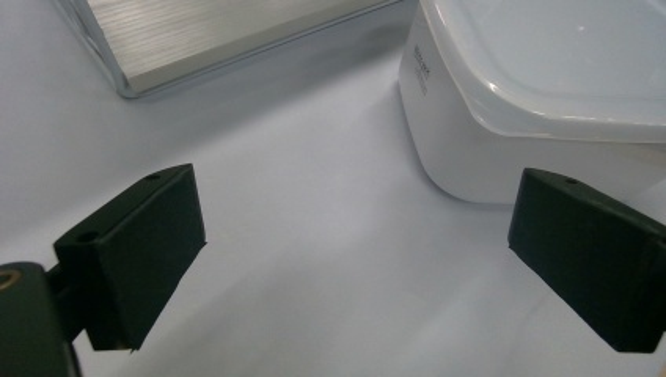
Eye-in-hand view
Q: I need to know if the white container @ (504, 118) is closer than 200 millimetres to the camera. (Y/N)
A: Y
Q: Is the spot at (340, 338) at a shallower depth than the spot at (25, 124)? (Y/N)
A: Y
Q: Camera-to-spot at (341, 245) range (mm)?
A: That's 143 millimetres.
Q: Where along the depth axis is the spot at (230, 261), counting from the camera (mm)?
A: Around 134 millimetres.
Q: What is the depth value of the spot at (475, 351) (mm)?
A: The camera is 126 millimetres from the spot at (475, 351).
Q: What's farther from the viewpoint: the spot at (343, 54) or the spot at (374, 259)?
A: the spot at (343, 54)
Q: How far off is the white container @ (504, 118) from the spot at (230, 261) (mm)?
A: Around 113 millimetres, point to point.
